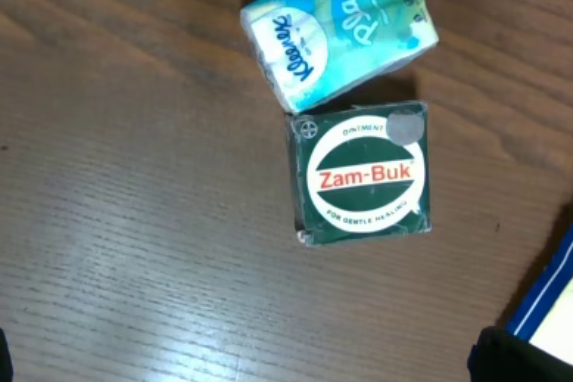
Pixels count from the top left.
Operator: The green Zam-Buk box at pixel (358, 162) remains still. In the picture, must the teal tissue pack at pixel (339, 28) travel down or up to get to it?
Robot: down
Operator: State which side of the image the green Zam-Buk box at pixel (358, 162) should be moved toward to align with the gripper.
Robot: left
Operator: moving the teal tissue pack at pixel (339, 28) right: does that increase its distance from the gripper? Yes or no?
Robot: Yes.
